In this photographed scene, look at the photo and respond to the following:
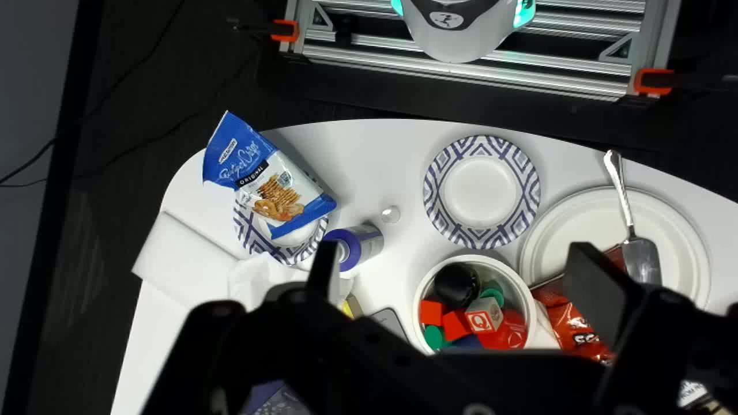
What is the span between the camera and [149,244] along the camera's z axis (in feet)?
2.31

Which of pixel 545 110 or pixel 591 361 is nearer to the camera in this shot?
pixel 591 361

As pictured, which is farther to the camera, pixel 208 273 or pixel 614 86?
pixel 208 273

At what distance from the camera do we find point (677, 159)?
1.835 ft

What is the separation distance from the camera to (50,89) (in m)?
1.56

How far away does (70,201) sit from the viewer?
1711 millimetres

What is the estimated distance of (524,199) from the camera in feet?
1.81

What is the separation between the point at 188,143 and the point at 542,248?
4.553 feet

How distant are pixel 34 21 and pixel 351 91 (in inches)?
57.67

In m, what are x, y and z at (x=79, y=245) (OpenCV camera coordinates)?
(-1.177, 0.146, 1.708)

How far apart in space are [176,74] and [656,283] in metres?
1.62

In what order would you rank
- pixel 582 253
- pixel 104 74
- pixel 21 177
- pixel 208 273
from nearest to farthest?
pixel 582 253 < pixel 208 273 < pixel 21 177 < pixel 104 74

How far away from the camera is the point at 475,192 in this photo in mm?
587

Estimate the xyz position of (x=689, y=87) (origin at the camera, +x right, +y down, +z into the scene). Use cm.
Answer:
(35.9, -13.8, 47.9)

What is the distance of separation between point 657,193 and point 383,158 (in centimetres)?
36.0

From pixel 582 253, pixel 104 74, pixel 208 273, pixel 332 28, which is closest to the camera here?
pixel 582 253

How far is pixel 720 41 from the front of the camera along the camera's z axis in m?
0.49

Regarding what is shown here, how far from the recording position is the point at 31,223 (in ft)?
5.33

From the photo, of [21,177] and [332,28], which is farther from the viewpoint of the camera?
[21,177]

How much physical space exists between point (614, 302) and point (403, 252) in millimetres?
492

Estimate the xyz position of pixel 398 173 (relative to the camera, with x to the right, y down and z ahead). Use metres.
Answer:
(0.040, -0.054, 0.621)

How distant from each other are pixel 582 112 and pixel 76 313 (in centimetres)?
195.9

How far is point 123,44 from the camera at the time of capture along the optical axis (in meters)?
1.63
